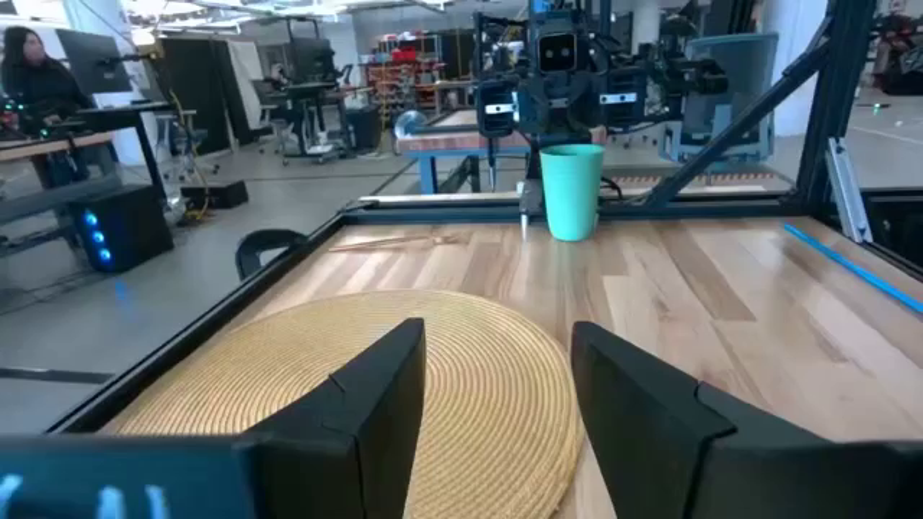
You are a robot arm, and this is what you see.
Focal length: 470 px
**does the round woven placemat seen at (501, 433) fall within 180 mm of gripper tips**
nope

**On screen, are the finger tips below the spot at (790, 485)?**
nope

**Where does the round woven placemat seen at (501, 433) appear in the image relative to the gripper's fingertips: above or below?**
below

